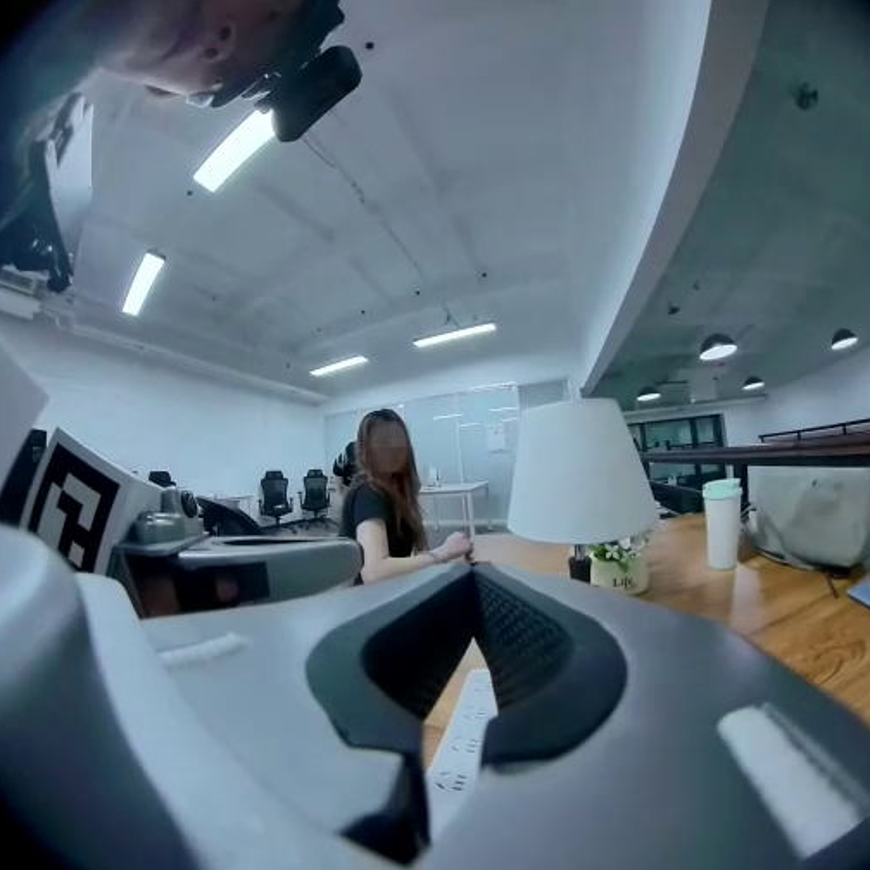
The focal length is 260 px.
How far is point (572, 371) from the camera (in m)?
4.101
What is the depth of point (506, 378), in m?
4.375
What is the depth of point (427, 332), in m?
4.463
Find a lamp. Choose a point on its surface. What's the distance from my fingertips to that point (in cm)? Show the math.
Where the fingertips would meet: at (457, 558), depth ≈ 10.7 cm
Lamp: at (580, 482), depth ≈ 27.8 cm
Ahead = object depth - fingertip depth = 27.8 - 10.7 = 17.1 cm
Right of the fingertips ≈ 12.7 cm
Down from the fingertips ≈ -0.1 cm
Straight-line distance = sqrt(ahead^2 + right^2 + down^2) = sqrt(17.1^2 + 12.7^2 + (-0.1)^2) = 21.3 cm
